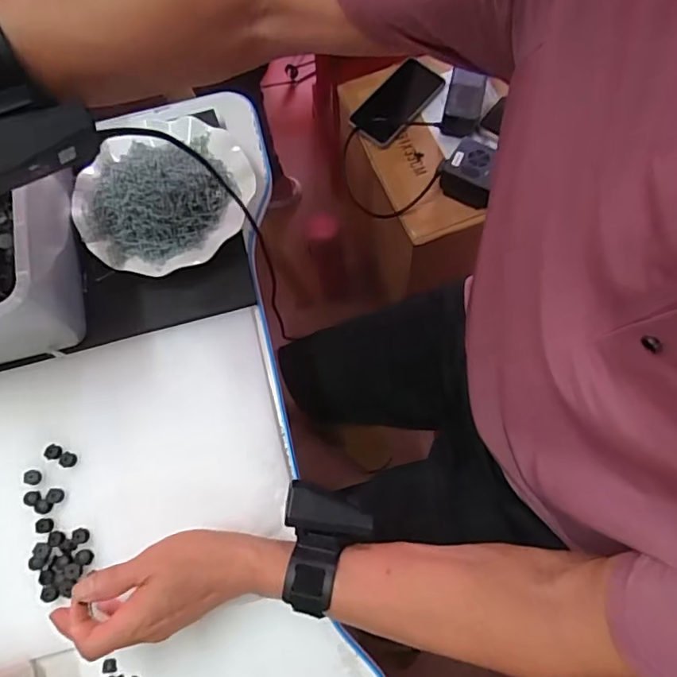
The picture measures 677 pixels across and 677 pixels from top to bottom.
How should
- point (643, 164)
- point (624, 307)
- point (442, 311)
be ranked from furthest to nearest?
point (442, 311) → point (624, 307) → point (643, 164)

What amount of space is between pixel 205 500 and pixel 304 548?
0.129 meters

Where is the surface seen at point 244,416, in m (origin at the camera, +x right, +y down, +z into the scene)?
(-0.091, 0.076, 0.513)

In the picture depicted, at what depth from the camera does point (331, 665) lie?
0.443 metres

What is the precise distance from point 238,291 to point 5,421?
10.27 inches

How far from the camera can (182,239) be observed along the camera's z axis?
0.535 meters

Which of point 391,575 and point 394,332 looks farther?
point 394,332

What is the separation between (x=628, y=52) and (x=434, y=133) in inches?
24.22

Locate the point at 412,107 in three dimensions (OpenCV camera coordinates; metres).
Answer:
(0.115, -0.359, 0.822)

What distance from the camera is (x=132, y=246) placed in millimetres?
530

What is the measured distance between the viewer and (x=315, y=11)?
0.302 m

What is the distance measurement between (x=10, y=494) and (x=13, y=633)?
119 mm

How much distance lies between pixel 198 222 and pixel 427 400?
0.334 metres

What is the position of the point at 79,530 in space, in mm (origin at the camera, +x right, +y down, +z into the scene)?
(-233, 172, 475)

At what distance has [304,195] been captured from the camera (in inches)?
53.16

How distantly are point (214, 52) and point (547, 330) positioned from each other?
0.916 ft

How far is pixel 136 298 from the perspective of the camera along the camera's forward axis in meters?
0.535

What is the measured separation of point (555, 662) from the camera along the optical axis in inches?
12.78

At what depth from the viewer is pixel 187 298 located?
537 mm

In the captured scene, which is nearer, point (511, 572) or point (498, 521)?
point (511, 572)

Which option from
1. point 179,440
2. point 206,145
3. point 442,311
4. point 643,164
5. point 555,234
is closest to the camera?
point 643,164

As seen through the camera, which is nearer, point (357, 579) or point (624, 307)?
point (624, 307)

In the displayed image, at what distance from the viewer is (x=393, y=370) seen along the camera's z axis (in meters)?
0.650
